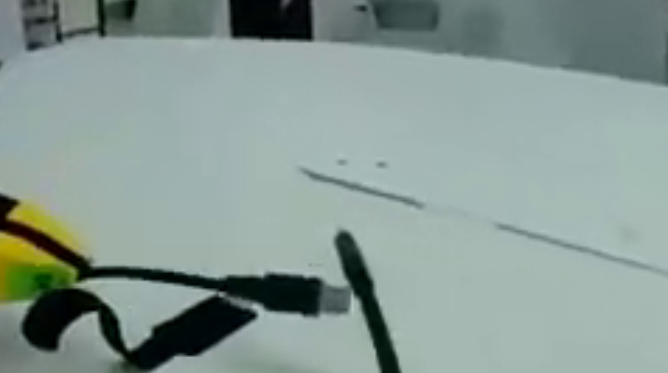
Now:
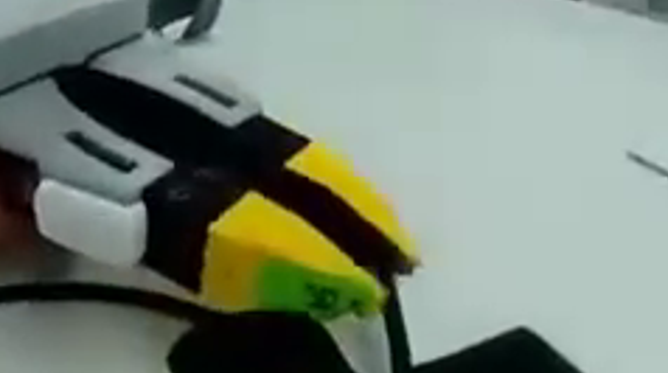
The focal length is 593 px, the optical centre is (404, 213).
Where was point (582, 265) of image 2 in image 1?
[251, 251]
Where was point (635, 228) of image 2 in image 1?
[293, 220]
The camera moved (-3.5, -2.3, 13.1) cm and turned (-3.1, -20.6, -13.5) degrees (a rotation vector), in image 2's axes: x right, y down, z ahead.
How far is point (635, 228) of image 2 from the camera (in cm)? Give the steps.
In image 1: (293, 220)
Lens distortion: too large to triangulate
Estimated depth ≈ 25.2 cm
